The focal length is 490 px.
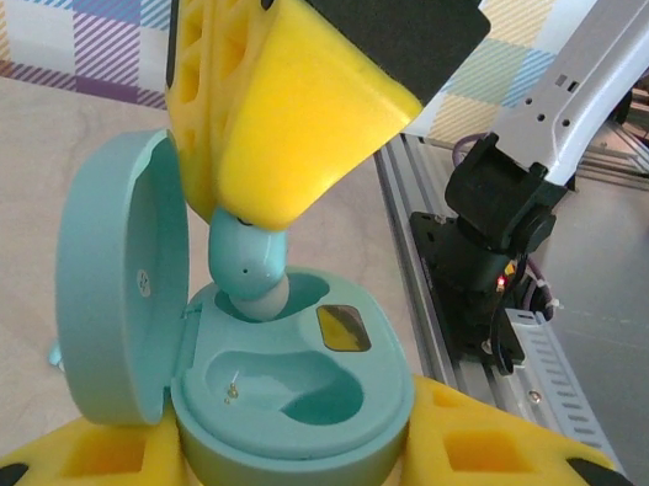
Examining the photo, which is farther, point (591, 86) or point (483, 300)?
point (483, 300)

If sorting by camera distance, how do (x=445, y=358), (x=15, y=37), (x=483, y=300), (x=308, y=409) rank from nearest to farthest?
(x=308, y=409) < (x=445, y=358) < (x=483, y=300) < (x=15, y=37)

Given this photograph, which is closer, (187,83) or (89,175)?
(89,175)

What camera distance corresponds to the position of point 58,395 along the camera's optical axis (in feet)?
1.00

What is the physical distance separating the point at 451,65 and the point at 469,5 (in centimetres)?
1.5

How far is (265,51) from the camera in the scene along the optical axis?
7.5 cm

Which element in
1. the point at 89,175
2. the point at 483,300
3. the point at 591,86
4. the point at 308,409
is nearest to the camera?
the point at 89,175

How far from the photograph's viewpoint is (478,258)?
455mm

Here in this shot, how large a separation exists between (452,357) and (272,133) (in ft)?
1.26

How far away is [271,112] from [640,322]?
1.905 ft

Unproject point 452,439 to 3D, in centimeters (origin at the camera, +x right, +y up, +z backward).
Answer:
(1.8, -2.7, -6.9)

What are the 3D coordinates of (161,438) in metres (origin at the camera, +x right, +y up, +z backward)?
(-0.022, -0.027, -0.066)

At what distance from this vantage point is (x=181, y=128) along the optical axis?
10.0cm

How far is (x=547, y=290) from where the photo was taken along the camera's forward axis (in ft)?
1.73

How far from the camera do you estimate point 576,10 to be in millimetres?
653

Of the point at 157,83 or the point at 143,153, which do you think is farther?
the point at 157,83

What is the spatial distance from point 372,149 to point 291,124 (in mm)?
16

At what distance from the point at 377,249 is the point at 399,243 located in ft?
0.12

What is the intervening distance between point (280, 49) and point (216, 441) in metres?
0.06

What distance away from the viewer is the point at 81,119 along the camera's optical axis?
0.55m

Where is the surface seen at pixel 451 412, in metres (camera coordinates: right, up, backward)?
(0.019, -0.025, -0.074)

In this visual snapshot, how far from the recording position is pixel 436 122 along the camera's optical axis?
74.0 centimetres

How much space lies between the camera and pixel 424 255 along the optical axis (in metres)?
0.52
